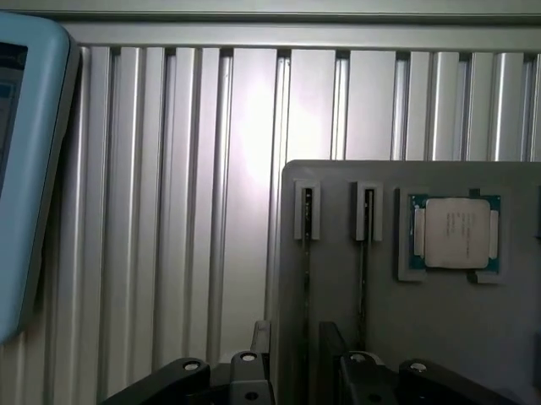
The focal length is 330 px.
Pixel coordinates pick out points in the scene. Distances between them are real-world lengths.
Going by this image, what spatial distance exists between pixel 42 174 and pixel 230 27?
15.4 centimetres

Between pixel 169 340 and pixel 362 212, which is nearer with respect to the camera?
pixel 362 212

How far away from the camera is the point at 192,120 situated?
0.745 feet

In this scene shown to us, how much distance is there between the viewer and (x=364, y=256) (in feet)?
0.70

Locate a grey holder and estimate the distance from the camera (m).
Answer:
(474, 337), 0.210 m

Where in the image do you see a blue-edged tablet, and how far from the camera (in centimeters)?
[24, 168], 19.7 centimeters

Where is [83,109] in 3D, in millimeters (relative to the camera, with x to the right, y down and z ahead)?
(-130, -68, 230)

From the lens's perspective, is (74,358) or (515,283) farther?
(74,358)

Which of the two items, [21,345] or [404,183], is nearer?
[404,183]

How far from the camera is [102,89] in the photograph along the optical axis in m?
0.23

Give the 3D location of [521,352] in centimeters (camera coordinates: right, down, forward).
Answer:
(16.0, 9.3, 20.9)

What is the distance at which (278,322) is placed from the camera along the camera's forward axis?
21.8 centimetres

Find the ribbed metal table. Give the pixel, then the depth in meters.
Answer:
(210, 211), 0.226 meters

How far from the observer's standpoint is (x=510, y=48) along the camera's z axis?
214 millimetres

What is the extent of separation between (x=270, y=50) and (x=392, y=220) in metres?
0.14

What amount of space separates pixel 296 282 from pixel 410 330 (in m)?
0.08

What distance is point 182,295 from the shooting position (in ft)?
0.74

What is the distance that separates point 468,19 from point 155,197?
24.1 centimetres

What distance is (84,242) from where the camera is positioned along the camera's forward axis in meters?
0.23

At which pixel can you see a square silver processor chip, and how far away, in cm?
(456, 233), 19.8 cm

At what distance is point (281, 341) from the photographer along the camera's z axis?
21.5 cm
